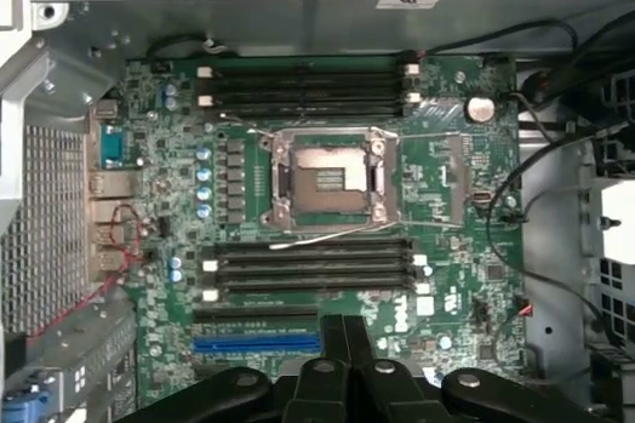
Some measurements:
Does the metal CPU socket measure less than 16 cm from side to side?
yes

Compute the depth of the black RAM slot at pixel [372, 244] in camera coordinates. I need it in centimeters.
~35.1 cm

